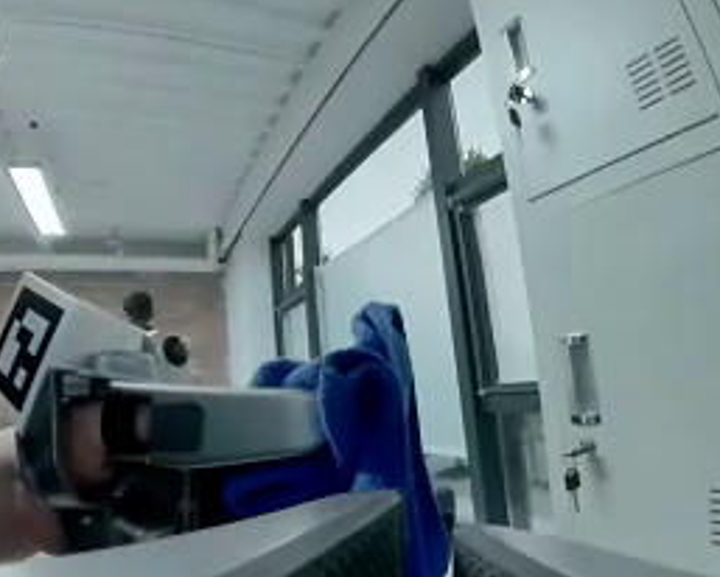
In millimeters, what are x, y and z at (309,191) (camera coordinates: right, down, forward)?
(-367, -687, 3016)

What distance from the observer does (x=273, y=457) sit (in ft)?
0.545

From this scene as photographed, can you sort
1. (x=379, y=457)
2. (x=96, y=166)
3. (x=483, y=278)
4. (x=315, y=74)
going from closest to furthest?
1. (x=379, y=457)
2. (x=483, y=278)
3. (x=315, y=74)
4. (x=96, y=166)

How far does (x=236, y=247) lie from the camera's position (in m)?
3.582

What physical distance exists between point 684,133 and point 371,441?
0.411 m

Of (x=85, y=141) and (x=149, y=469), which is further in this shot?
(x=85, y=141)

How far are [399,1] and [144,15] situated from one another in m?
1.225

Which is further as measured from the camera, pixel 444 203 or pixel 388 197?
pixel 388 197

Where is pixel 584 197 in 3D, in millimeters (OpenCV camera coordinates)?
(256, -108, 440)

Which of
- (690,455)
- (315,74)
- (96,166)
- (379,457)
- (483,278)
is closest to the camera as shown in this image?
(379,457)

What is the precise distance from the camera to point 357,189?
2.677 metres

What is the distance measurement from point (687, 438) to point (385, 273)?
6.621ft

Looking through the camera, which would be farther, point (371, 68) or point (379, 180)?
point (379, 180)

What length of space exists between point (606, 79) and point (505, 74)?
7.07 inches

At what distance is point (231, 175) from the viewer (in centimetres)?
315.6

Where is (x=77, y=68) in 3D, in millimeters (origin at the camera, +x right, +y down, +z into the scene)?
(-1570, -1174, 2017)

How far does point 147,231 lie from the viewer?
3.759 metres

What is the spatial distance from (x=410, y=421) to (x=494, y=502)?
5.442 ft

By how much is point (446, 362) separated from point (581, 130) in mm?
1507

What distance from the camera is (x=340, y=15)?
193.2 cm

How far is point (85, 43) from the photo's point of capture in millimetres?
1878

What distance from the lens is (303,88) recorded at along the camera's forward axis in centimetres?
232.8

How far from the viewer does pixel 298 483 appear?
170 mm
